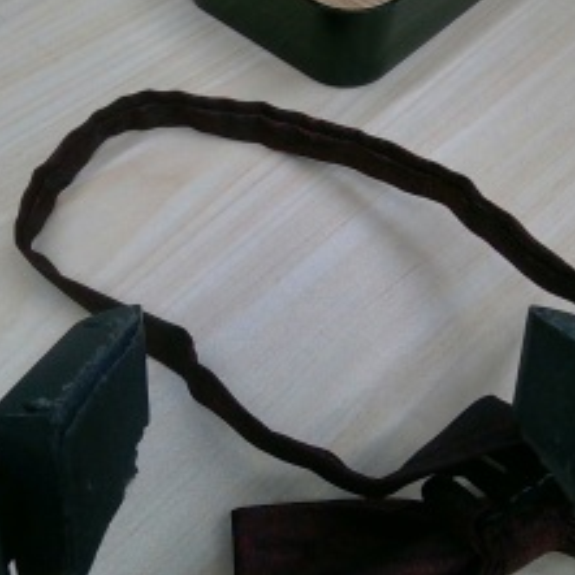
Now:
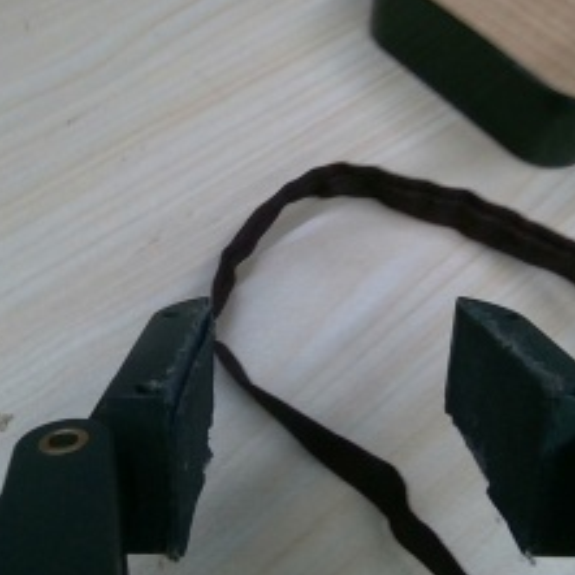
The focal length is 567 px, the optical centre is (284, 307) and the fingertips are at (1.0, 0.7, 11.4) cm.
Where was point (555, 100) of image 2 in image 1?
[333, 15]
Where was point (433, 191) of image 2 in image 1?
[232, 107]
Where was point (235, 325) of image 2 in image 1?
[55, 240]
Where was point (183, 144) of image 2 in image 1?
[15, 98]
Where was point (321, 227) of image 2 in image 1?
[140, 153]
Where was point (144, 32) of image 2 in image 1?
out of view
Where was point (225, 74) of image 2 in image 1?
[58, 40]
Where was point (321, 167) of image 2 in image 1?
[129, 95]
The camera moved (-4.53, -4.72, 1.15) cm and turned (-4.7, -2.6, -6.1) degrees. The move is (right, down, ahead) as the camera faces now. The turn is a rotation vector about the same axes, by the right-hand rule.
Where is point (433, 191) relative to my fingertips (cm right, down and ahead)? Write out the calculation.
Same point in image 1: (232, 107)
Lens distortion: small
Without the rotation = (232, 107) rotated by (4.7, 2.6, 6.1) degrees = (281, 50)
Parallax in x = 281 - 433 = -152 px
Pixels from centre = 281 - 284 = -3 px
Depth = (focal length * move right - pixels from centre * move ahead) / parallax = (567 * (-4.53) - (-3) * 1.15) / (-152) = (-2568.51 - (-3.45)) / (-152) = -2565.06 / (-152) = 16.9 cm
Right of the camera = (x - centre x) * depth / focal length = (433 - 284) * 16.9 / 567 = 4.4 cm
Down from the camera = (y - centre y) * depth / focal length = (191 - 307) * 16.9 / 567 = -3.5 cm
From the fingertips = (right, down, depth) - fingertips = (4.4, -3.5, 16.9) - (1.0, 0.7, 11.4) = (3.4, -4.2, 5.5) cm
Is that point where the fingertips would close? no
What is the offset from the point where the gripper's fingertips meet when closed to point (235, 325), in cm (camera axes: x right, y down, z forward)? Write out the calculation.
Same point in image 1: (55, 240)
Lens distortion: small
Without the rotation = (55, 240) rotated by (4.7, 2.6, 6.1) degrees = (92, 171)
Parallax in y = 171 - 325 = -154 px
Pixels from centre = 171 - 307 = -136 px
Depth = (focal length * move down - pixels from centre * move ahead) / parallax = (567 * (-4.72) - (-136) * 1.15) / (-154) = (-2676.24 - (-156.4)) / (-154) = -2519.84 / (-154) = 16.4 cm
Right of the camera = (x - centre x) * depth / focal length = (235 - 284) * 16.4 / 567 = -1.4 cm
Down from the camera = (y - centre y) * depth / focal length = (325 - 307) * 16.4 / 567 = 0.5 cm
From the fingertips = (right, down, depth) - fingertips = (-1.4, 0.5, 16.4) - (1.0, 0.7, 11.4) = (-2.4, -0.2, 5.0) cm
Is that point where the fingertips would close? no
